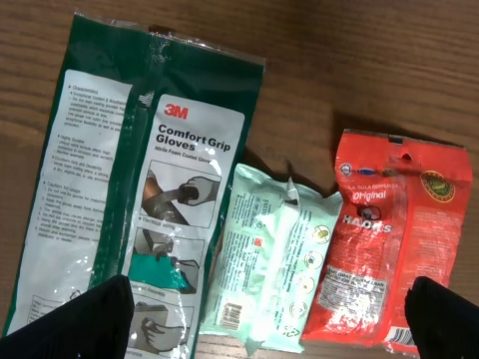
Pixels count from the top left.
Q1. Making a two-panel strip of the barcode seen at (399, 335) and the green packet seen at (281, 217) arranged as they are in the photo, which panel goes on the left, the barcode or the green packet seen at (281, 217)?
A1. the green packet

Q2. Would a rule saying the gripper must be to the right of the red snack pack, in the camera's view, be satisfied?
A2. no

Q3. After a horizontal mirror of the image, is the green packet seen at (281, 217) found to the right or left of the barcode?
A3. right

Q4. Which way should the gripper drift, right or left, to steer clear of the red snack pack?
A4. left

